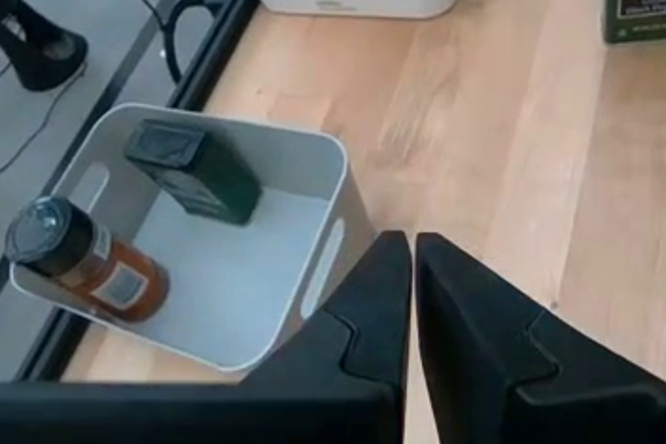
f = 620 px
Which way should the camera pan to push the dark jar further from the centre of the view, right or left?
a: left
b: right
b
Suppose a robot must pull the dark jar, not push it, so it lines up with the image centre. Which side of the dark jar should the gripper hold, left or right?
a: left
b: right
b
